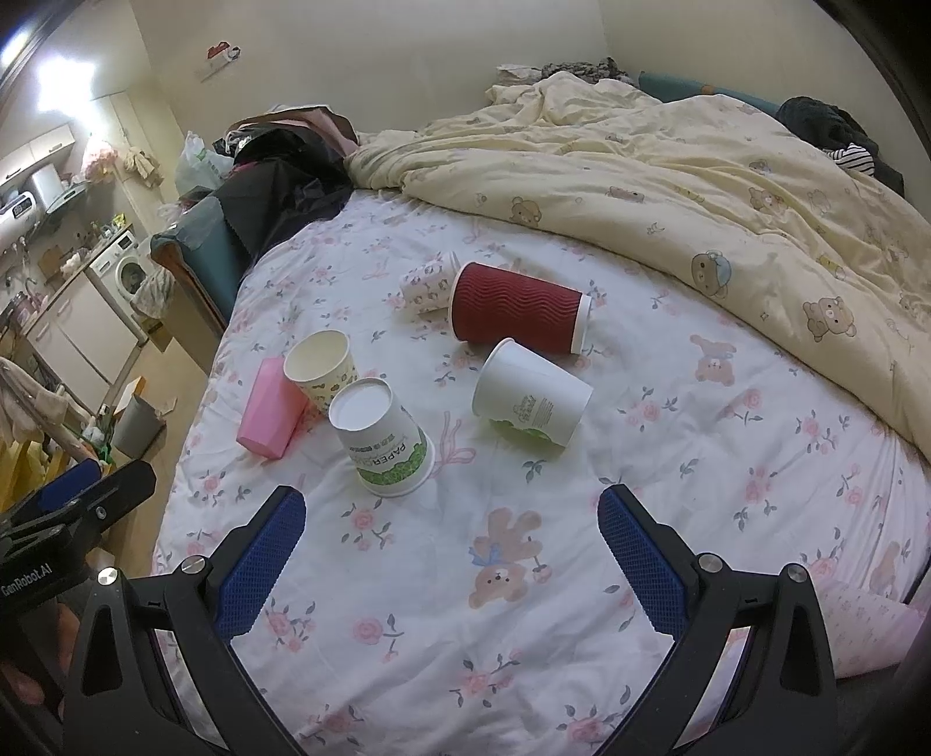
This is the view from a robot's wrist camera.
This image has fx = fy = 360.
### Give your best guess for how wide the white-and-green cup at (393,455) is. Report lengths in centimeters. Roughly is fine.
approximately 6 centimeters

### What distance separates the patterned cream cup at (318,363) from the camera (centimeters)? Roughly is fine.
approximately 32 centimeters

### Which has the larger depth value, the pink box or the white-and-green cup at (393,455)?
the pink box

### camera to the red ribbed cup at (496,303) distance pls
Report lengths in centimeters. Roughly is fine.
approximately 33 centimeters

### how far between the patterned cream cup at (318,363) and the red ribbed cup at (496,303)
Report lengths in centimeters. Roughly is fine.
approximately 18 centimeters

